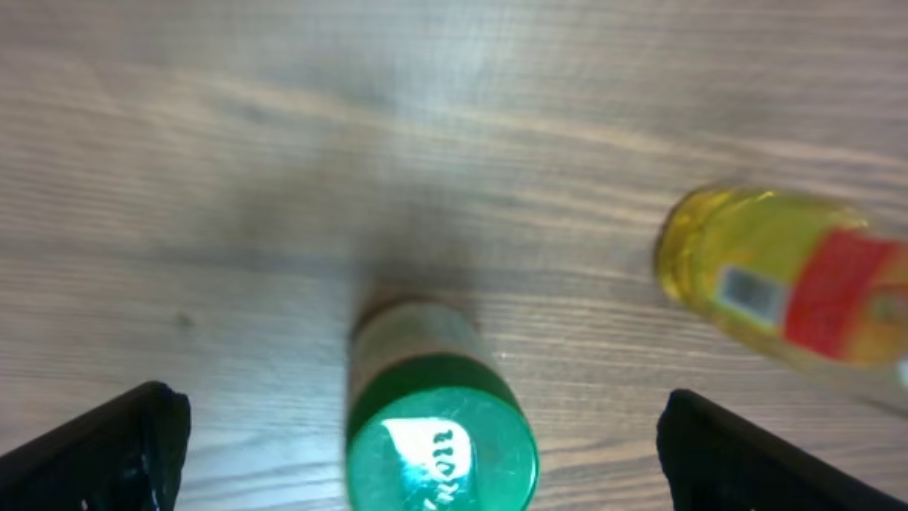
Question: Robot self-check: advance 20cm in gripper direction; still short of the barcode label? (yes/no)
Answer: No

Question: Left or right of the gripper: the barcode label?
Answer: Confirmed: right.

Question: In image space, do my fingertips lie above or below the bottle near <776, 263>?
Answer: The fingertips appear below the bottle near <776, 263> in the photo.

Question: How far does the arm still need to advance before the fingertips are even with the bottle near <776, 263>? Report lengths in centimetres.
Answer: The bottle near <776, 263> is 9.3cm ahead.

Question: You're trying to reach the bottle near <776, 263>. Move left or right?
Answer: Right, that's it.

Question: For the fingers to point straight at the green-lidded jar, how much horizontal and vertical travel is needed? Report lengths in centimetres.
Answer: 0.7cm right and 5.1cm down in the gripper frame.

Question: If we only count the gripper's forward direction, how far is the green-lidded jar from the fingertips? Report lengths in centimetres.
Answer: About 4.0cm, forward only.

